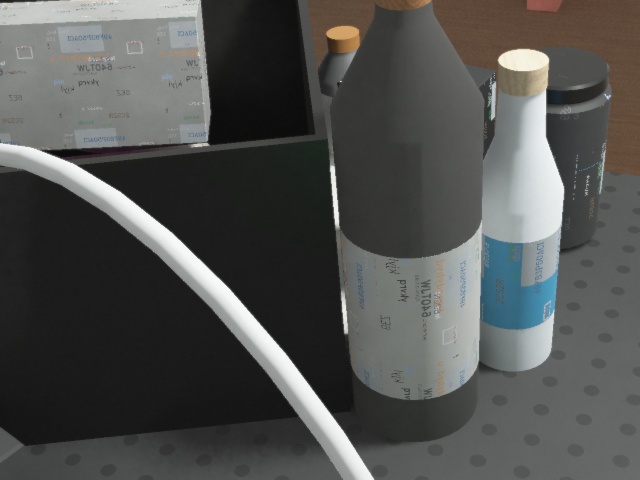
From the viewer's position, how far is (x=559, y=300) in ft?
2.492

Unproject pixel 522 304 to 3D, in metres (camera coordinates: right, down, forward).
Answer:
(0.139, 0.044, 0.663)

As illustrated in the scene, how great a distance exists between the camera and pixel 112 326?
62.1 centimetres

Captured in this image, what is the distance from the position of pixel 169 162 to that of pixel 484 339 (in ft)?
0.898

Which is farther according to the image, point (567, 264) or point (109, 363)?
point (567, 264)

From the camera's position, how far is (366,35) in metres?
0.528

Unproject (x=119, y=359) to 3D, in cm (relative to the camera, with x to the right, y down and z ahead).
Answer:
(-13.2, 7.9, 63.8)

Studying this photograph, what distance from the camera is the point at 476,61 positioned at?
10.247 ft

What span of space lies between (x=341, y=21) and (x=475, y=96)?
3.015 meters

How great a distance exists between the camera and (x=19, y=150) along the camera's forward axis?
312mm

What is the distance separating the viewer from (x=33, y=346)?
2.056 ft

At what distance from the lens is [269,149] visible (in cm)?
55.4

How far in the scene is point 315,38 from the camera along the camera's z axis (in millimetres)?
3367

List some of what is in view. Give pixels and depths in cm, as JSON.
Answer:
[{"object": "bottle", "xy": [519, 221], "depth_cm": 62.3}]

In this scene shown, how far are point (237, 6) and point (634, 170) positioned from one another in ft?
6.079

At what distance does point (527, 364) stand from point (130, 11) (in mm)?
394

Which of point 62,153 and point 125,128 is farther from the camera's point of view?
point 62,153

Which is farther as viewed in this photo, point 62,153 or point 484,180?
point 62,153
